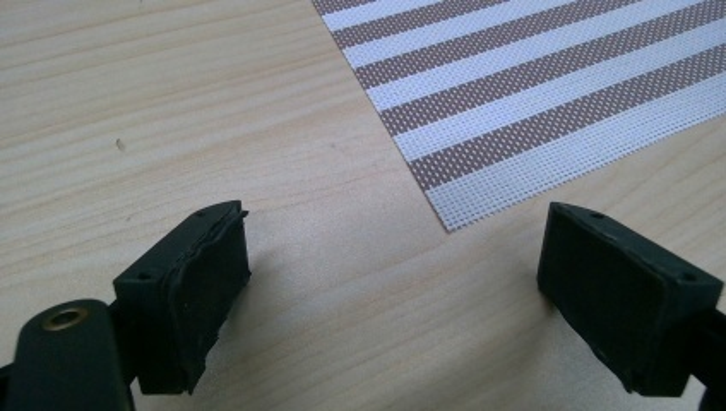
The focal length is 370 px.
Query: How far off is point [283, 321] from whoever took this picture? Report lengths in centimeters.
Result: 9.7 centimeters
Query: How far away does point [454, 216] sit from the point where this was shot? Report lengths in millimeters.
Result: 111 millimeters
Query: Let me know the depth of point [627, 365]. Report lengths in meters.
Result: 0.064 meters
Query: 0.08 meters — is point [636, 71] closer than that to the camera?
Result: No
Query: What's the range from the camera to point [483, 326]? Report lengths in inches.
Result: 3.8 inches
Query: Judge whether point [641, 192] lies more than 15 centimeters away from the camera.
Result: No
